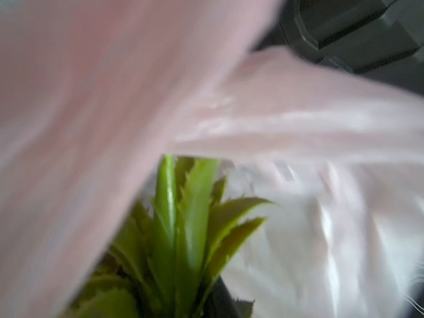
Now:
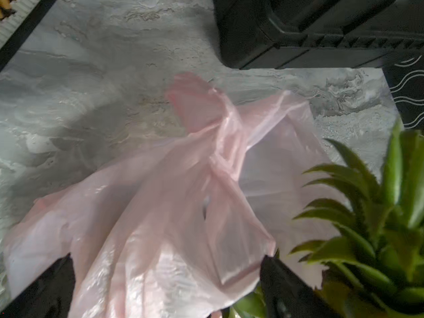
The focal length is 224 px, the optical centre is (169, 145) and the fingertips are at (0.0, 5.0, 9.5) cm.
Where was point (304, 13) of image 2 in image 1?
[329, 26]
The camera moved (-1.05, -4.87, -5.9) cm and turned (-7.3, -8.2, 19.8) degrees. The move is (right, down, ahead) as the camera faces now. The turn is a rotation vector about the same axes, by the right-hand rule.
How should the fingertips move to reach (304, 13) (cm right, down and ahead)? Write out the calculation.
Same point in image 1: (329, 26)
Lens distortion: small
Without the rotation = (329, 26) rotated by (7.3, 8.2, -19.8) degrees = (334, -97)
Shift in y = -97 − 13 = -110 px
Pixels from centre = -97 − 145 = -242 px
Depth = (focal length × move down − pixels from centre × move ahead) ÷ shift = (224 × (-4.87) − (-242) × (-5.9)) ÷ (-110) = (-1090.88 − 1427.8) ÷ (-110) = -2518.68 ÷ (-110) = 22.9 cm
Right of the camera ≈ 13.8 cm
Down from the camera ≈ -12.7 cm
Offset = (right, down, depth) − fingertips = (13.8, -12.7, 22.9) − (0.0, 5.0, 9.5) = (13.8, -17.7, 13.4) cm
Would the fingertips close on that exact spot? no
